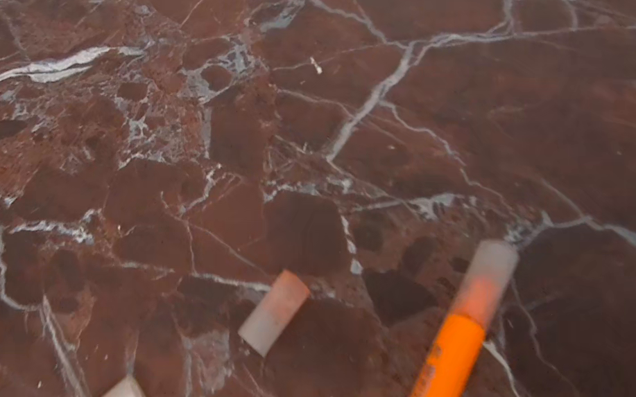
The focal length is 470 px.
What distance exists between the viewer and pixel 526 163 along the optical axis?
0.25 m

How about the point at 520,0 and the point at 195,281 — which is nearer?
the point at 195,281

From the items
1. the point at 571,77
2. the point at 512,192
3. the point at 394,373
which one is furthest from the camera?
the point at 571,77

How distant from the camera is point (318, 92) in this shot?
271 mm

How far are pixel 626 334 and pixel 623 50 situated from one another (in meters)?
0.13

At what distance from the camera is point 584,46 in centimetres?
27.5

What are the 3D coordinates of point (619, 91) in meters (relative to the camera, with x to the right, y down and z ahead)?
(0.139, -0.049, 0.265)

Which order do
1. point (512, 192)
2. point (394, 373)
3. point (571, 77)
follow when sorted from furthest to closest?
1. point (571, 77)
2. point (512, 192)
3. point (394, 373)

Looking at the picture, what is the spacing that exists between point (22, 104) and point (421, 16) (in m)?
0.26

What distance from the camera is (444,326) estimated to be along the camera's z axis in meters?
0.22

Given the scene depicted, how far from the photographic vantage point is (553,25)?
28.1 centimetres

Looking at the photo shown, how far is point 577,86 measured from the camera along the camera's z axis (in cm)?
26.7

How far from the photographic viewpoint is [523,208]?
0.803 feet

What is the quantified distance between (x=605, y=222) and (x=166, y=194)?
0.678 feet

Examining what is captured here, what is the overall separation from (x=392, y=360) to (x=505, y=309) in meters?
0.05

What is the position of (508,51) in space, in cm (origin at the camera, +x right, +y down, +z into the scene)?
(9.5, -7.3, 27.6)

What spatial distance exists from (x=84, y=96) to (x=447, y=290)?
23.3 centimetres

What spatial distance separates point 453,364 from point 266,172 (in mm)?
120

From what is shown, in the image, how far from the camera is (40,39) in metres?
0.30

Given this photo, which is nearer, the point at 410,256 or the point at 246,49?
the point at 410,256

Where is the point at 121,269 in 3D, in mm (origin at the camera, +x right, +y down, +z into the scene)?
(-106, 36, 235)

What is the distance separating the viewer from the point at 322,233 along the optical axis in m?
0.24

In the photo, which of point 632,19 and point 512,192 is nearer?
point 512,192
